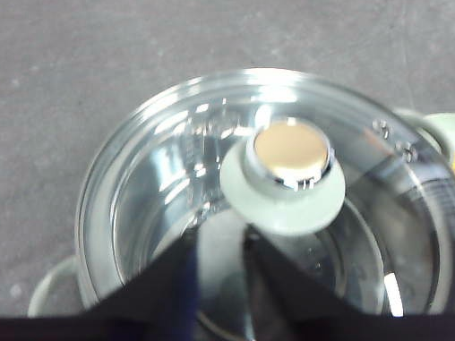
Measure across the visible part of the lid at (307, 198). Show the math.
Actual span ≈ 24.2 cm
Endpoints: (77, 235), (453, 175)
Span in the image = sqrt((453 - 77)^2 + (235 - 175)^2) = 381 px
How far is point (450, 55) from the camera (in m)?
0.580
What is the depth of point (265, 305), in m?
0.094
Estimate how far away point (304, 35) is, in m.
0.593
